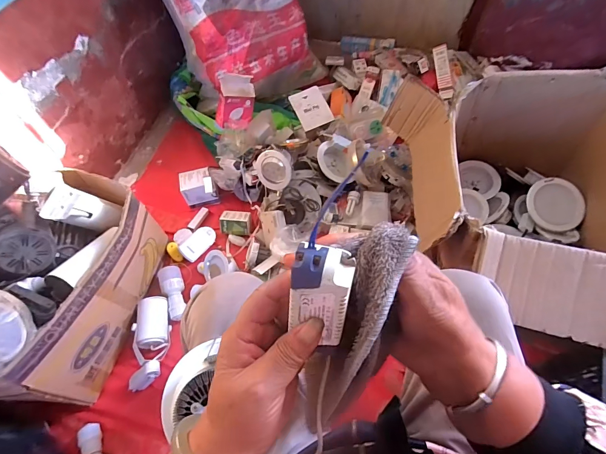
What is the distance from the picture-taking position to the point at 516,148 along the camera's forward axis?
97.5 centimetres

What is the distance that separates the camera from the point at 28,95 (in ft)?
2.651

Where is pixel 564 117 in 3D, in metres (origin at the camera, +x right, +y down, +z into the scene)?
(0.677, -0.285, 0.878)

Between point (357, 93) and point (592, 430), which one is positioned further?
point (357, 93)

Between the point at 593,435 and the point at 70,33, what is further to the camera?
the point at 70,33

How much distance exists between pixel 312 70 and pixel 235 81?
406 millimetres

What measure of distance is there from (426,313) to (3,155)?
80.6 centimetres

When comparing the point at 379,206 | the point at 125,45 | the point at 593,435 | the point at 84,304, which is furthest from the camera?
the point at 125,45

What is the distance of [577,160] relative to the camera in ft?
3.042

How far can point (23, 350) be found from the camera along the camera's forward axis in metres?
0.582

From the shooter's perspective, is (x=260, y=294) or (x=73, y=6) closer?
(x=260, y=294)

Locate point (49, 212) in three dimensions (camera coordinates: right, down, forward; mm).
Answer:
(-485, -27, 649)

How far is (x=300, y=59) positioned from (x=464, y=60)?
0.633m

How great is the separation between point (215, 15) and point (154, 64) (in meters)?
0.343

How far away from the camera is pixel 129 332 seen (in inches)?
33.49

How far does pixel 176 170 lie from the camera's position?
1178 mm

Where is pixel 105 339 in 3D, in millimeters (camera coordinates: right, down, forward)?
(-449, 257, 772)

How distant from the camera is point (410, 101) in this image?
84.1cm

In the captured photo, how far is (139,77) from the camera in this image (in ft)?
3.817

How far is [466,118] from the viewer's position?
2.987 ft

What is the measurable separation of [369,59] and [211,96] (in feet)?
2.144

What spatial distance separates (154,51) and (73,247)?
2.608ft

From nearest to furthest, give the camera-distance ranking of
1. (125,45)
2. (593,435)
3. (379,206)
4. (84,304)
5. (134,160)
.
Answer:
(593,435), (84,304), (379,206), (125,45), (134,160)
